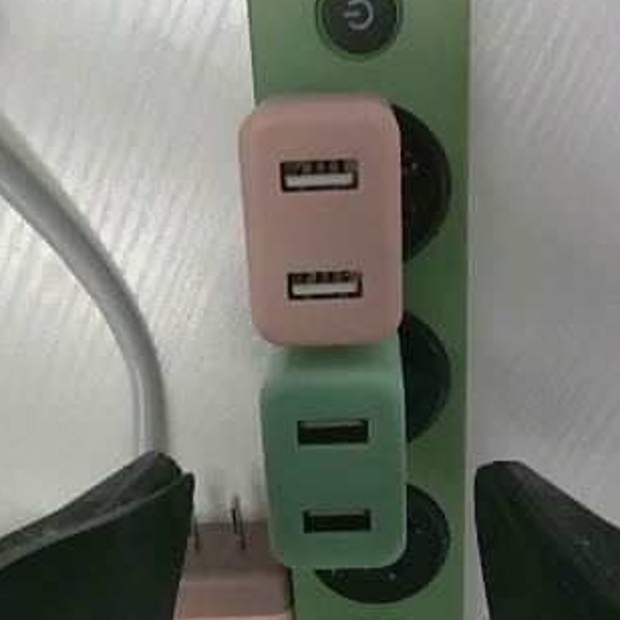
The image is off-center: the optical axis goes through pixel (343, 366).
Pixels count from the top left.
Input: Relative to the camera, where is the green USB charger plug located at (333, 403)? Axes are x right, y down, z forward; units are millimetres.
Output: (-2, 7, 139)
